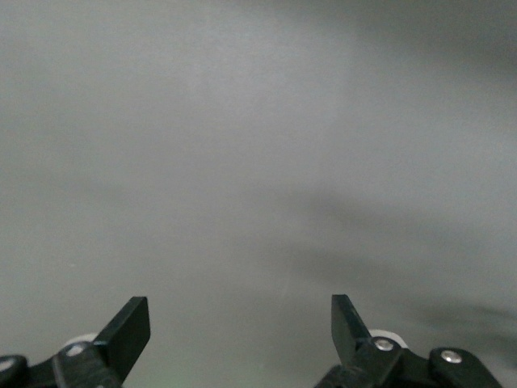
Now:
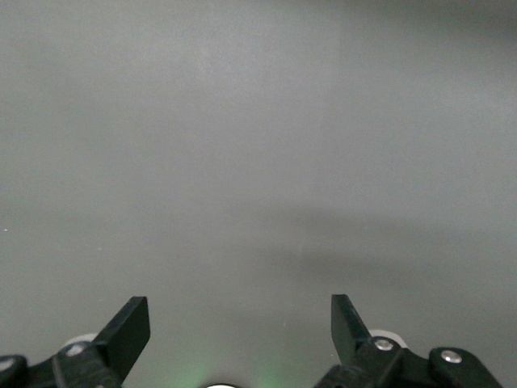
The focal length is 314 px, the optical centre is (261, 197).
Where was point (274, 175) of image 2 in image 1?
[263, 209]
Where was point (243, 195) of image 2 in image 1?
[229, 226]
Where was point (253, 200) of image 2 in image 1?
[239, 232]
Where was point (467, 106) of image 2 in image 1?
[488, 153]
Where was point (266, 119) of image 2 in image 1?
[260, 147]
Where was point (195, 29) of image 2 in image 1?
[188, 42]
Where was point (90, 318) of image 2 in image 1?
[61, 335]
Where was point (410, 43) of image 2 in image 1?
[429, 77]
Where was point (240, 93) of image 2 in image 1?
[232, 116]
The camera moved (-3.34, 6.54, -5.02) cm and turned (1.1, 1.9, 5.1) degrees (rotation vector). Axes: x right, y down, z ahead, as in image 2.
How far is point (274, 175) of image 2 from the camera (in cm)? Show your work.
Same point in image 1: (263, 209)
Lens distortion: small
With the camera's turn undone = (263, 209) rotated by (-1.1, -1.9, -5.1) degrees = (254, 215)
Parallax in y = 215 - 175 = 40 px
Pixels from centre = 215 - 197 = 18 px
Depth = (focal length · move down - pixels from centre · move ahead) / parallax = (314 · 6.54 - 18 · (-5.02)) / 40 = (2053.56 - (-90.36)) / 40 = 2143.92 / 40 = 53.6 cm
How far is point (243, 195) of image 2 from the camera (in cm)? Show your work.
Same point in image 1: (229, 226)
Lens distortion: small
With the camera's turn undone = (229, 226) rotated by (-1.1, -1.9, -5.1) degrees = (221, 235)
Parallax in y = 235 - 195 = 40 px
Pixels from centre = 235 - 197 = 38 px
Depth = (focal length · move down - pixels from centre · move ahead) / parallax = (314 · 6.54 - 38 · (-5.02)) / 40 = (2053.56 - (-190.76)) / 40 = 2244.32 / 40 = 56.1 cm
